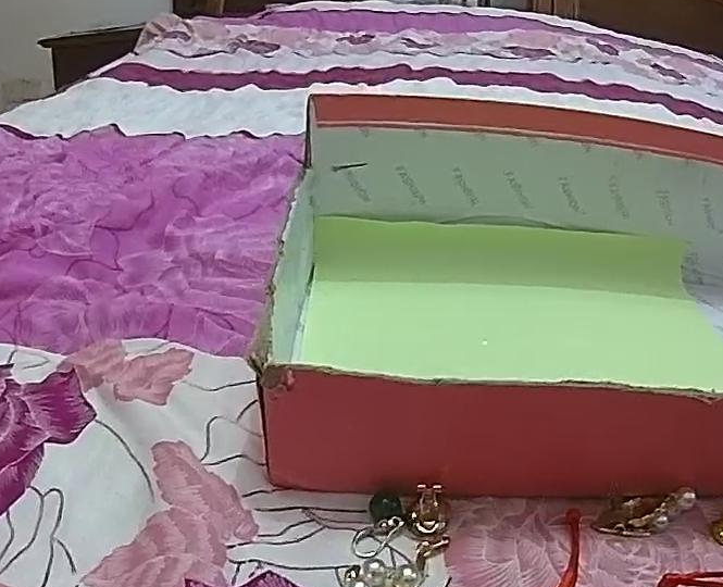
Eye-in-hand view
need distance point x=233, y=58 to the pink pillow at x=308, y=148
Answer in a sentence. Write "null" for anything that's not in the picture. null
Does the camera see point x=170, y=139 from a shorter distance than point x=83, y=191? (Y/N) N.
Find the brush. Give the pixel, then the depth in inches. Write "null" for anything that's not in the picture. null
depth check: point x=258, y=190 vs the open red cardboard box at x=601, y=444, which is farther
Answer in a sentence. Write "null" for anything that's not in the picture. Point x=258, y=190 is more distant.
